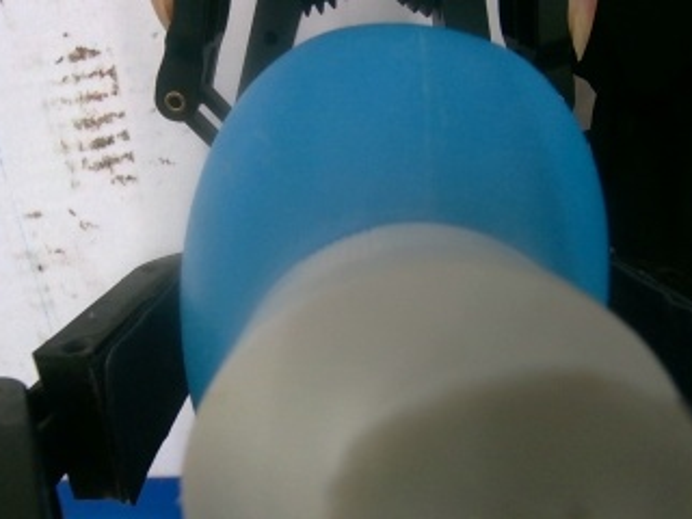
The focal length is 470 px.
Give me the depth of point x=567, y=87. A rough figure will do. about 4 inches
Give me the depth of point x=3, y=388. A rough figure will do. about 3 inches
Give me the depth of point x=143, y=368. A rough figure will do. about 3 inches
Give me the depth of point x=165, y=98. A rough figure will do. about 5 inches
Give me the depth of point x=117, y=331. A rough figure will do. about 3 inches
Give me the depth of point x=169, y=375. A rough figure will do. about 3 inches
